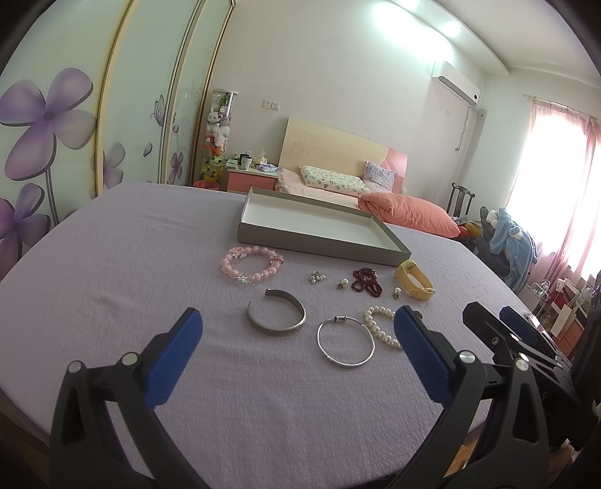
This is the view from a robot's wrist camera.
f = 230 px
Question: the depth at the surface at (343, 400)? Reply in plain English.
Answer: 6.8 in, roughly.

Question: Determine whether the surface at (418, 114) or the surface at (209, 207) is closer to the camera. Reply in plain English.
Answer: The surface at (209, 207), I think.

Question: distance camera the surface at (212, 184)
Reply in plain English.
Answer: It's 79.8 in away.

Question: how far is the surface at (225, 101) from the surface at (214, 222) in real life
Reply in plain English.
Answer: I'd say 76.7 in.

